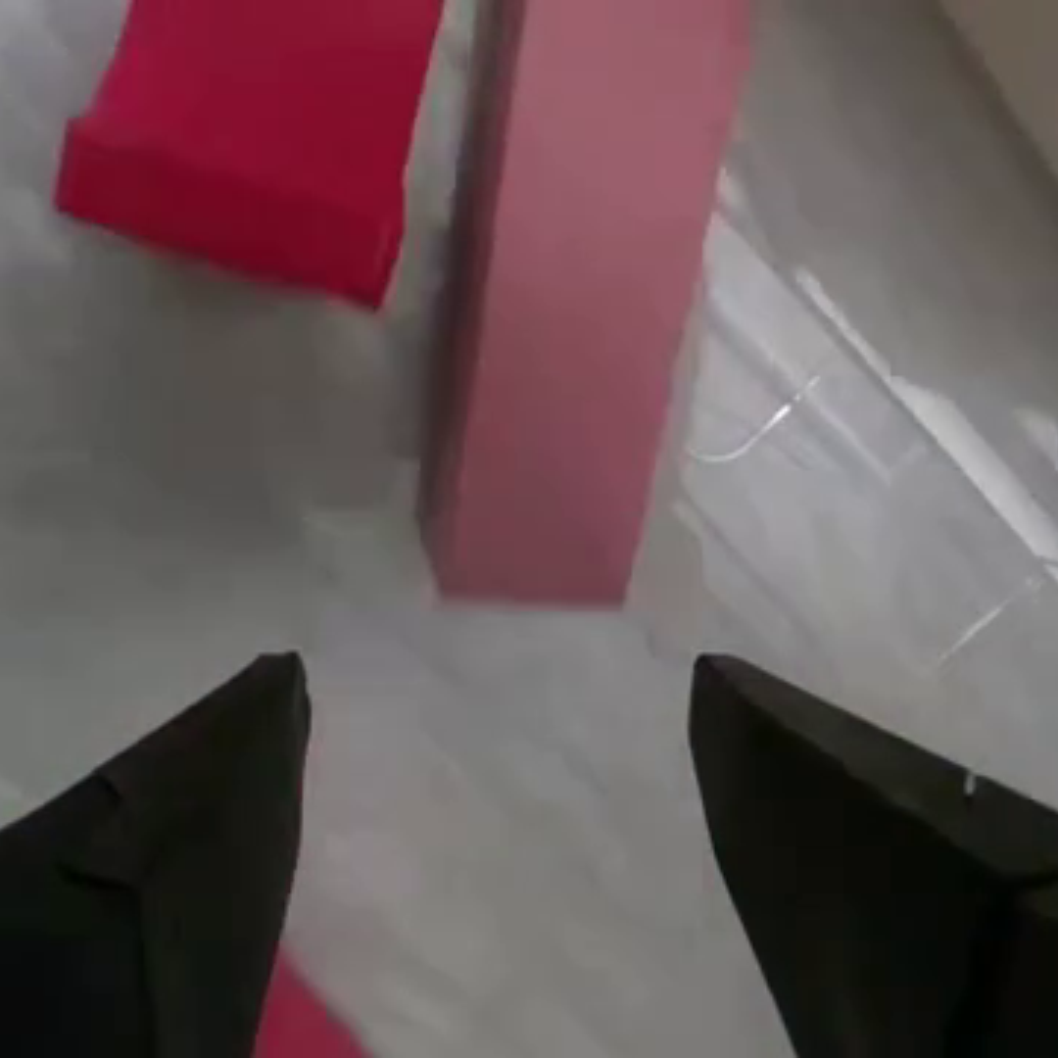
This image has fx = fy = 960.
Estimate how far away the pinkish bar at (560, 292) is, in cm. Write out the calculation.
Actual span ≈ 2.7 cm
Opposite edges: (450, 276), (688, 312)
Span in pixels = √((688 - 450)² + (312 - 276)²) = 241 px
Depth = focal length × actual span / span in pixels = 960 × 2.7 / 241 = 10.8 cm
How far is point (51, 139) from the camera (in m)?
0.107
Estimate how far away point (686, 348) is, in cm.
12.5
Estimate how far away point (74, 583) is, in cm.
12.7
